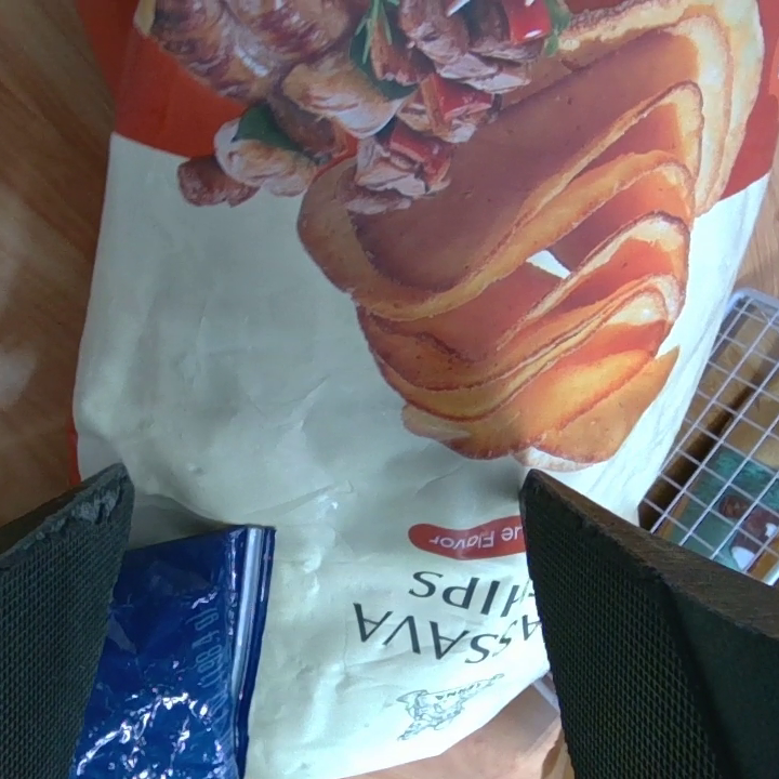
Distance from the claw tips to the blue bag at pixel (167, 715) is estimated at 5.9 cm.
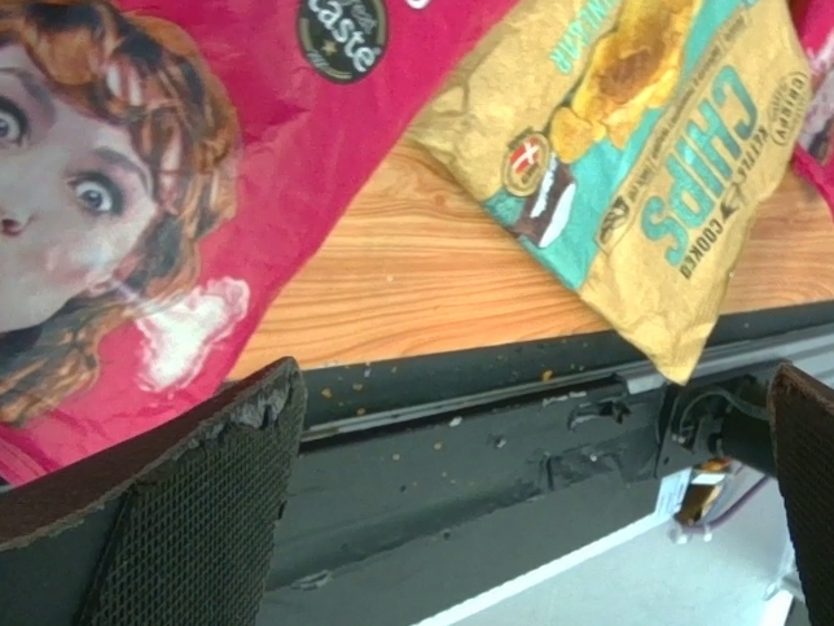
Distance from the claw tips to the CHIPS bag at pixel (614, 114) is estimated at 27.0 cm.
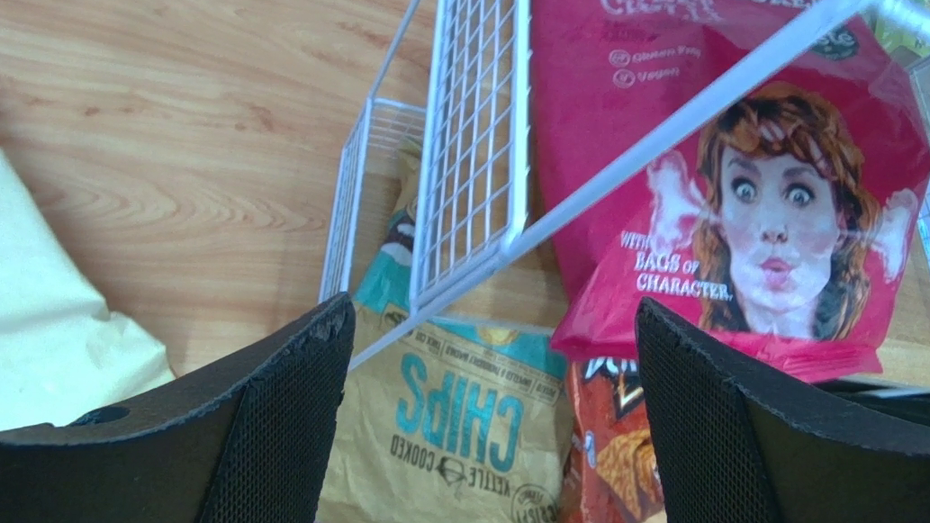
Distance from the claw tips to the tan CHIPS bag at pixel (25, 354) is estimated at 26.5 cm.
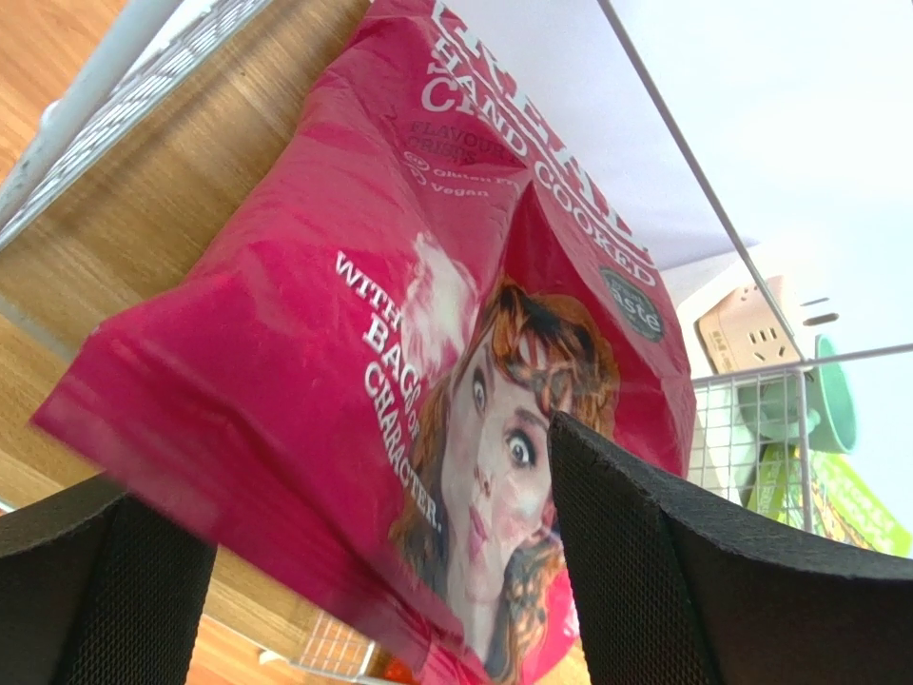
Distance from the claw tips to the large magenta bag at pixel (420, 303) is estimated at 3.1 cm.
